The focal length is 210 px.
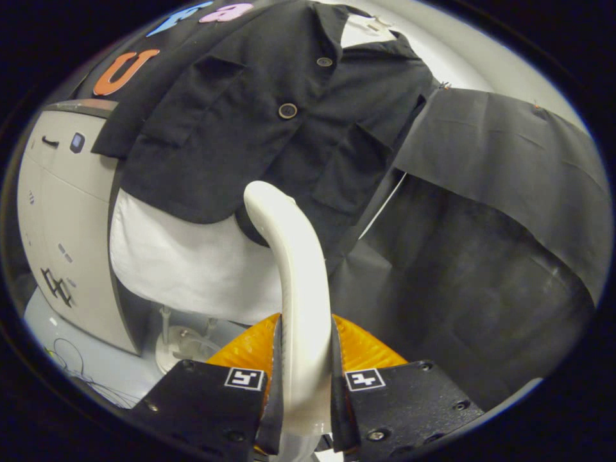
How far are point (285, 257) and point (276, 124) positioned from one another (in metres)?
0.193

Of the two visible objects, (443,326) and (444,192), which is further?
(444,192)

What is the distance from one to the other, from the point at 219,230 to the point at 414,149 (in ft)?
2.889

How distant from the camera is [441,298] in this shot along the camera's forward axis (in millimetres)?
581

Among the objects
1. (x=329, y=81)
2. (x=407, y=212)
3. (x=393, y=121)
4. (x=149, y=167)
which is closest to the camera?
(x=149, y=167)

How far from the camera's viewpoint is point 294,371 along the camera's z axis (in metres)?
0.085

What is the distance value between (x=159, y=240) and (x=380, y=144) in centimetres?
35.5

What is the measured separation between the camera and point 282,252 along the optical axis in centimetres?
14.2

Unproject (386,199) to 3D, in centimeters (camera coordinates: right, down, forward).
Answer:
(38.1, -17.4, 94.5)

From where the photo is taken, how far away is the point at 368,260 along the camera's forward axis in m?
0.911

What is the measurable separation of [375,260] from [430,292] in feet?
1.056

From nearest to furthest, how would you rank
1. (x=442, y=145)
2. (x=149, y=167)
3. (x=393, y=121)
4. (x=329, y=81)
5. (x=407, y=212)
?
(x=149, y=167)
(x=329, y=81)
(x=393, y=121)
(x=442, y=145)
(x=407, y=212)

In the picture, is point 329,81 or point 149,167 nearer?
point 149,167

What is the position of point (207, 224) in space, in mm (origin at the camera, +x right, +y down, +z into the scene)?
(-135, -11, 255)

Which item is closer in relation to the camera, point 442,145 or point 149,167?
point 149,167

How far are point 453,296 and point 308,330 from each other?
691 mm

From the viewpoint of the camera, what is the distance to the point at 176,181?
200 mm

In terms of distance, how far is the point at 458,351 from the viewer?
0.434 m

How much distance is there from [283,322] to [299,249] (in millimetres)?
57

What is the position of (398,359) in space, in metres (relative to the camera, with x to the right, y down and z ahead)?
(0.044, 0.072, 0.074)

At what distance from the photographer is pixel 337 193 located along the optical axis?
0.313 metres

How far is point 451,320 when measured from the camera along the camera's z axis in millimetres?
514

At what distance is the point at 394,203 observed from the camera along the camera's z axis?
90.3cm
